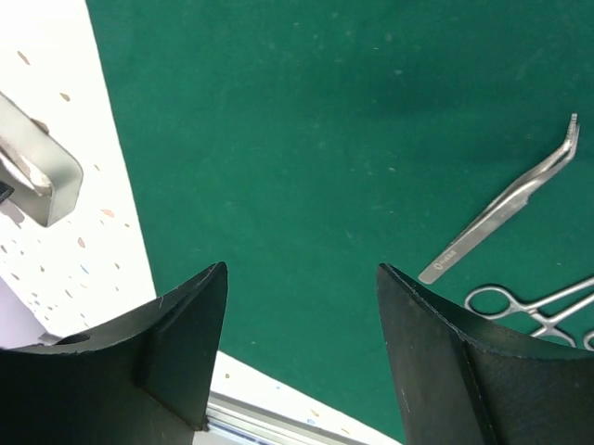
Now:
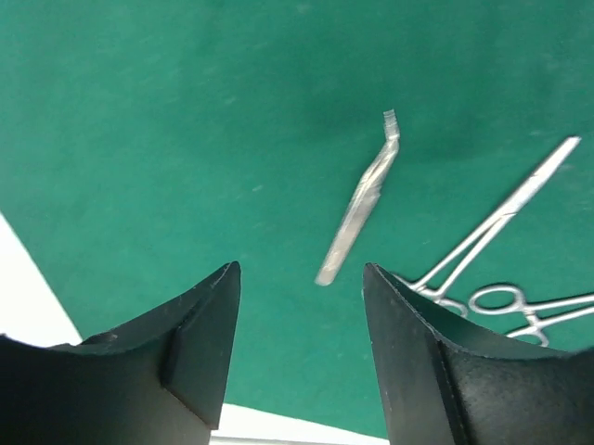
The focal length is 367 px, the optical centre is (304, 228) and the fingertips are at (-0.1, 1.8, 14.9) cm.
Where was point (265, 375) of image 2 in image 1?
[325, 360]
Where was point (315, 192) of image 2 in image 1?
[455, 185]
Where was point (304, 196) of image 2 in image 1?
[442, 186]
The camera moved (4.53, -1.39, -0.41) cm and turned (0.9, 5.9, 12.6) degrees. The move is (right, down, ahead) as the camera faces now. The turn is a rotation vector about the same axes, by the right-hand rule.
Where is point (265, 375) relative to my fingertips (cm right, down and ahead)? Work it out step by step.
Match in image 1: (325, 360)
Lens distortion: small
Corrected for the turn = (325, 360) rotated by (-0.9, -5.9, -12.6) degrees = (316, 362)
Shift in x = 316 - 265 = 51 px
Pixels from centre = 316 - 304 = 12 px
Depth = (focal length × move right - pixels from centre × move ahead) / shift = (367 × 4.53 - 12 × (-0.41)) / 51 = (1662.51 - (-4.92)) / 51 = 1667.43 / 51 = 32.7 cm
Right of the camera = (x - centre x) × depth / focal length = (265 - 304) × 32.7 / 367 = -3.5 cm
Down from the camera = (y - centre y) × depth / focal length = (375 - 228) × 32.7 / 367 = 13.1 cm
From the fingertips = (right, down, depth) - fingertips = (-3.5, 13.1, 32.7) - (-0.1, 1.8, 14.9) = (-3.4, 11.3, 17.8) cm
Between the fingers? no
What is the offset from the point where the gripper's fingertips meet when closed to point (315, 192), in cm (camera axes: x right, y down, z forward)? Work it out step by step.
Match in image 1: (455, 185)
Lens distortion: small
Corrected for the turn = (455, 185) rotated by (-0.9, -5.9, -12.6) degrees = (401, 165)
Shift in x = 401 - 315 = 86 px
Pixels from centre = 401 - 304 = 97 px
Depth = (focal length × move right - pixels from centre × move ahead) / shift = (367 × 4.53 - 97 × (-0.41)) / 86 = (1662.51 - (-39.77)) / 86 = 1702.28 / 86 = 19.8 cm
Right of the camera = (x - centre x) × depth / focal length = (315 - 304) × 19.8 / 367 = 0.6 cm
Down from the camera = (y - centre y) × depth / focal length = (192 - 228) × 19.8 / 367 = -1.9 cm
From the fingertips = (right, down, depth) - fingertips = (0.6, -1.9, 19.8) - (-0.1, 1.8, 14.9) = (0.7, -3.7, 4.9) cm
Between the fingers? no
